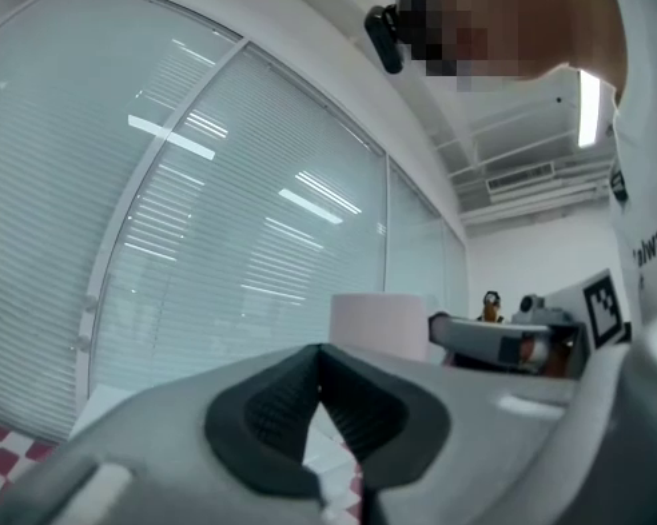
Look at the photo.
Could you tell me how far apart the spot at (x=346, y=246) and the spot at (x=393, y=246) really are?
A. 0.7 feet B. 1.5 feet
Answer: B. 1.5 feet
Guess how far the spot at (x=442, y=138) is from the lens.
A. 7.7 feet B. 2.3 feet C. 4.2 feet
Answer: A. 7.7 feet
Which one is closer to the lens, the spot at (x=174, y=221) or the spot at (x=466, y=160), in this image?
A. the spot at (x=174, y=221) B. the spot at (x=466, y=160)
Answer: A. the spot at (x=174, y=221)
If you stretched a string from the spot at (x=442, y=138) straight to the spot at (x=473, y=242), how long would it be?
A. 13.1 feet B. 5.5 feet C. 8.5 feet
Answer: B. 5.5 feet
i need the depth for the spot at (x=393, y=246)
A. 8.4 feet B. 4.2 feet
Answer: B. 4.2 feet
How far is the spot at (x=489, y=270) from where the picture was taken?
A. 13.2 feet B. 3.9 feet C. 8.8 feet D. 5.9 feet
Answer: C. 8.8 feet
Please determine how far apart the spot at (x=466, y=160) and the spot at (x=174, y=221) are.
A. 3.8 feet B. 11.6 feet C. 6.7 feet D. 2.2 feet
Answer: B. 11.6 feet
